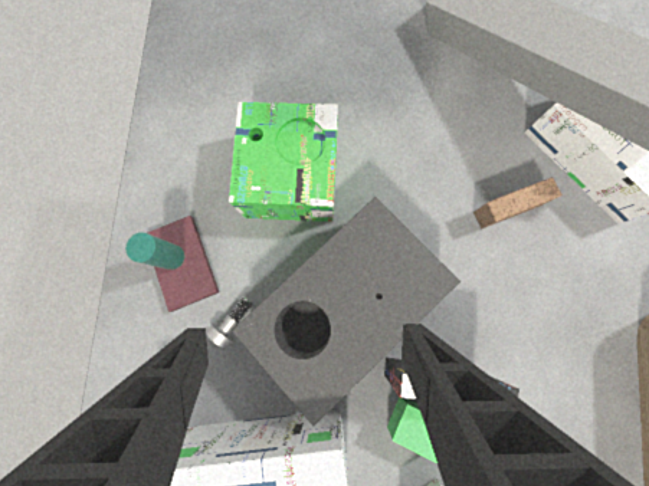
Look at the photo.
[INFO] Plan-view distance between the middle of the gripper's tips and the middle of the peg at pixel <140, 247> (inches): 5.6 inches
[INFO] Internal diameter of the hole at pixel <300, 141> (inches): 1.5 inches
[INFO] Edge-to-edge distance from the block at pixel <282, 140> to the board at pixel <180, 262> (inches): 1.7 inches
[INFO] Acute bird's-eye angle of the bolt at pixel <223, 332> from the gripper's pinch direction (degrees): 51 degrees
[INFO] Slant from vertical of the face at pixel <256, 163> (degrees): 90 degrees
